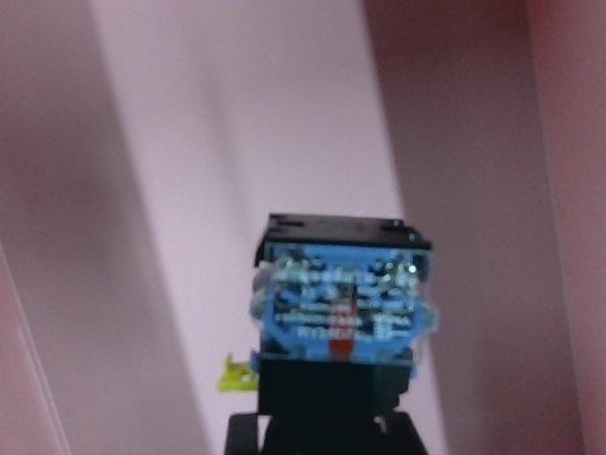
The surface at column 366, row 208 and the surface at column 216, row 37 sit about 3.4 in from each other.
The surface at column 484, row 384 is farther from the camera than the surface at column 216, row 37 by 1.3 in.
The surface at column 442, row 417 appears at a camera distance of 10.2 in.
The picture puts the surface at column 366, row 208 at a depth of 9.4 in.
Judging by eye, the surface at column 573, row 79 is 8.3 in from the camera.
